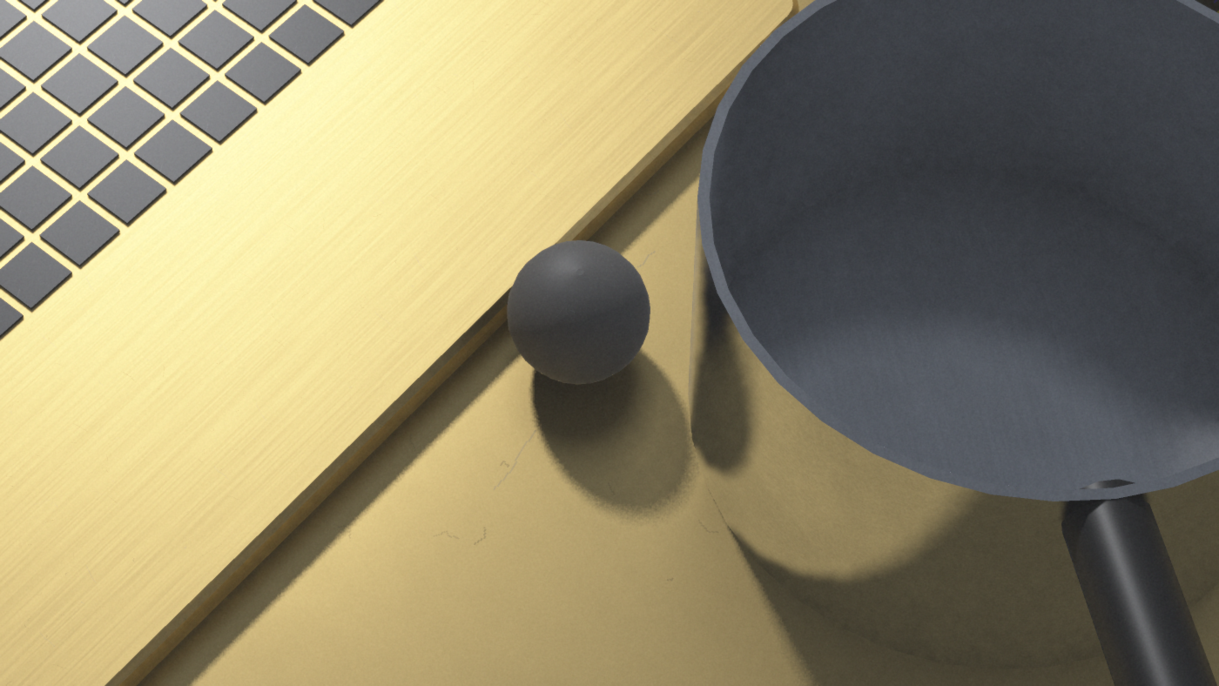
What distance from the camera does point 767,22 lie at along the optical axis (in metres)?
0.85

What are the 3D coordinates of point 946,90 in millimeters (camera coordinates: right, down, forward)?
(96, -72, 802)

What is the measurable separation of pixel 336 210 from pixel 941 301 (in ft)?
0.57

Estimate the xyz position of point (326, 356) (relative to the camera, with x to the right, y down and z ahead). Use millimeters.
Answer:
(-78, 4, 781)

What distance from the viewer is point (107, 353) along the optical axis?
2.559 ft

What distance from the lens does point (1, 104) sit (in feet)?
2.70

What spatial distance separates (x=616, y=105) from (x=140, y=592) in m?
0.21

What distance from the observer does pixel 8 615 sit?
0.74m

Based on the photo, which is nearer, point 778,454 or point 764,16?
point 778,454

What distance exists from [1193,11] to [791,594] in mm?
189

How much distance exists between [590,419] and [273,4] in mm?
167

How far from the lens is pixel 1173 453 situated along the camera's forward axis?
2.564 ft

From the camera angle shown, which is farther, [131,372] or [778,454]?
[131,372]

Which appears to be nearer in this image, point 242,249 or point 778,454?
point 778,454

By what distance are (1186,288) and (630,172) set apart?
0.16 metres

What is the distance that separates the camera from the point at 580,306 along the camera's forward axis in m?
0.76

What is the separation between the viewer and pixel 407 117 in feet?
2.71

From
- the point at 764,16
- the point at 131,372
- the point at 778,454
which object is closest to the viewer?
the point at 778,454

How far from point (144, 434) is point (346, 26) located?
0.15m

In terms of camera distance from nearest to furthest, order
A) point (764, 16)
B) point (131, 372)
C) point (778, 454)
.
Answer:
point (778, 454) → point (131, 372) → point (764, 16)

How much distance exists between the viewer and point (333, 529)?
76.6 cm

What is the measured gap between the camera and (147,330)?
0.78 meters

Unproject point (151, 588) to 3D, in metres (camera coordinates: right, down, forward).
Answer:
(-0.120, 0.064, 0.741)
